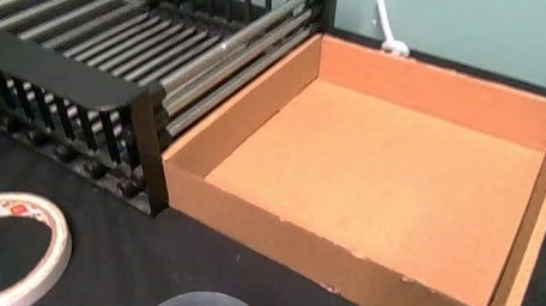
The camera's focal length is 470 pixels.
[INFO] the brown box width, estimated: 20.0 cm.
